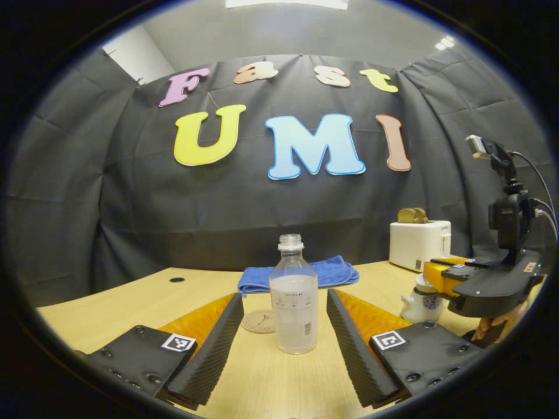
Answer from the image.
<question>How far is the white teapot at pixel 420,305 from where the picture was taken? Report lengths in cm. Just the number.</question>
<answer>19.8</answer>
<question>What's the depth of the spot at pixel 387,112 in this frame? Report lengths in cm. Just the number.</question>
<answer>71.8</answer>
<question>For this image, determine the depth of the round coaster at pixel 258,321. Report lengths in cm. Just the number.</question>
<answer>32.5</answer>
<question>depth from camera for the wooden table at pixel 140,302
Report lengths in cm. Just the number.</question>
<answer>34.8</answer>
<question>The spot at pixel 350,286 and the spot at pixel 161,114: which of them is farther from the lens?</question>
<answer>spot at pixel 161,114</answer>
